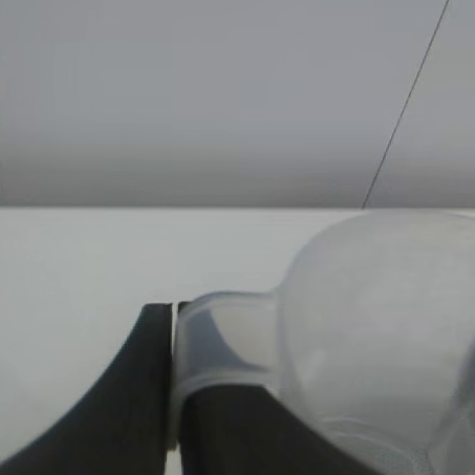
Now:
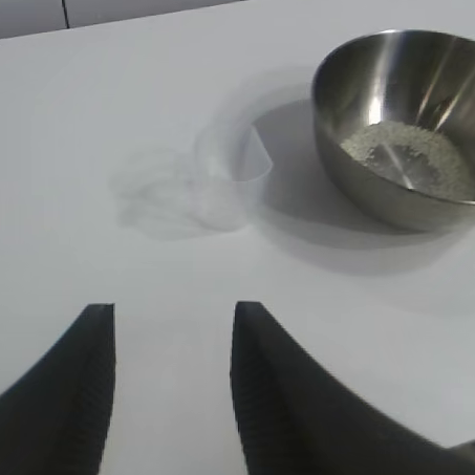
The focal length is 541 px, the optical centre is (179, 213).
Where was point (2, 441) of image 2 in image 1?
on the gripper
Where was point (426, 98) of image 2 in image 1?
out of view
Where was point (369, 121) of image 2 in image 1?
out of view
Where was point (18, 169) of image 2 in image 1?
out of view
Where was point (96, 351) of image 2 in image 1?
on the gripper
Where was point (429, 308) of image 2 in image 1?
out of view
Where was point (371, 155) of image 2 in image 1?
out of view
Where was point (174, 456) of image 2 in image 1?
out of view
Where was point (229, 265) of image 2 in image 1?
out of view
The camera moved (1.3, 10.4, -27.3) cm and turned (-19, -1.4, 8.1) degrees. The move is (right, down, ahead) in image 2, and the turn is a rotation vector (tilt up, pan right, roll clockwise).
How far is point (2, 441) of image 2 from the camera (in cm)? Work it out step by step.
Match in image 1: it moves with the camera, so can't triangulate
Depth: about 6.7 cm
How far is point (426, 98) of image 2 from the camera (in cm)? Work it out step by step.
Match in image 1: out of view, so can't triangulate
Depth: about 54.4 cm
